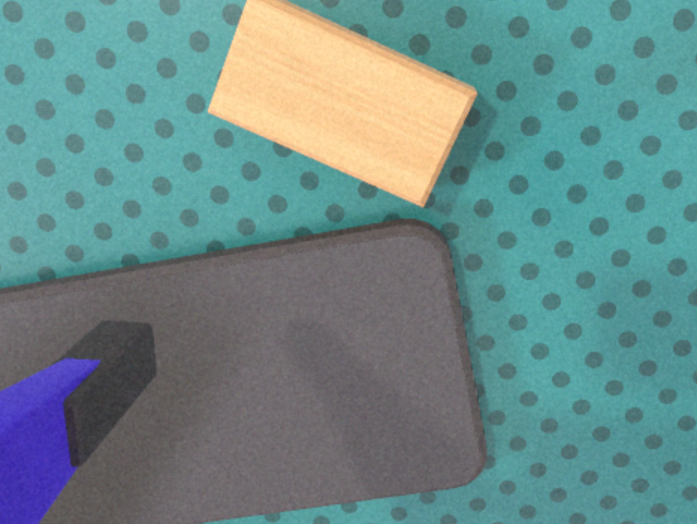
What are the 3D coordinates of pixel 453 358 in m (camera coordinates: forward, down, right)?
(0.155, 0.023, 0.026)

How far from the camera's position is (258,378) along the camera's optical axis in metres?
0.164

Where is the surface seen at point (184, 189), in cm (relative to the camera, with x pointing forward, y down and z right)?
(15.7, -1.8, -3.9)

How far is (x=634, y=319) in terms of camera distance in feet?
0.507

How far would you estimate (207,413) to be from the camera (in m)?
0.170

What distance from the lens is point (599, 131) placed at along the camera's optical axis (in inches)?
5.47

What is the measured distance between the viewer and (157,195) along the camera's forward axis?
0.159 metres

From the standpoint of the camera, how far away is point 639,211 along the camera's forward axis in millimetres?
145

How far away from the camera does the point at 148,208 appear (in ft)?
0.526

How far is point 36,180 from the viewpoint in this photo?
0.161 m

